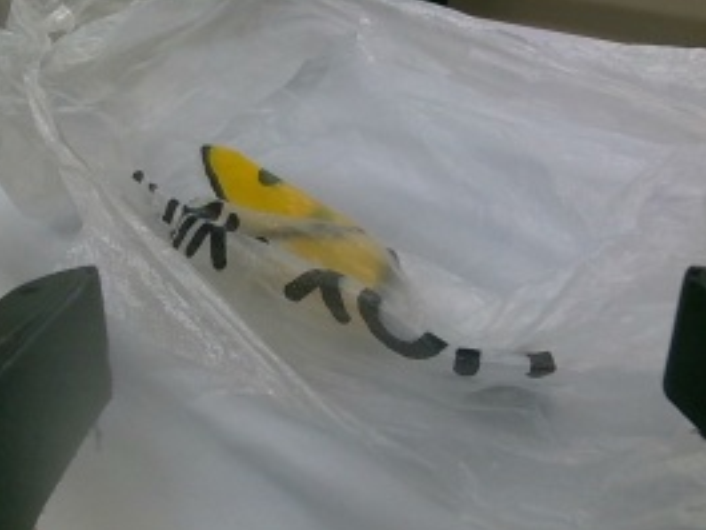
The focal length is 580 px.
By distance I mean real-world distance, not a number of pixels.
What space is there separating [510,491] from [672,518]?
0.131 feet

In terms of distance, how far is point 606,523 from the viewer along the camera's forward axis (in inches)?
5.89

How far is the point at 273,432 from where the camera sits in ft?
0.571

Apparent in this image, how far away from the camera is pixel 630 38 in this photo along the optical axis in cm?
147.6

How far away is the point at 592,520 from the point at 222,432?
0.104 metres

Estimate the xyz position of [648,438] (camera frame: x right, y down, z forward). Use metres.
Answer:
(0.084, 0.049, 0.169)

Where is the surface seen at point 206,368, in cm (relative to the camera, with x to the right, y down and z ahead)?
(-4.9, 3.4, 19.1)

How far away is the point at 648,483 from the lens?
6.23 inches

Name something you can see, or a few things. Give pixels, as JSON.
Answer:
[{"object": "crumpled clear plastic bag", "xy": [408, 169]}]

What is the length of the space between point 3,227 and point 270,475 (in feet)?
0.676

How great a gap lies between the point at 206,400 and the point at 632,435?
128mm

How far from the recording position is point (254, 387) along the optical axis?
0.603 feet

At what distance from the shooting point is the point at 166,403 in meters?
0.185

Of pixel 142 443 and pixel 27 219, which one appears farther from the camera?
pixel 27 219

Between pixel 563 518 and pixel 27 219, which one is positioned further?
pixel 27 219

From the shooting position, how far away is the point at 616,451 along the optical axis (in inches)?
6.56

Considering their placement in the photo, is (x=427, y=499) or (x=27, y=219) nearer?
(x=427, y=499)

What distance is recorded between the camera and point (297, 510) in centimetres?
15.4
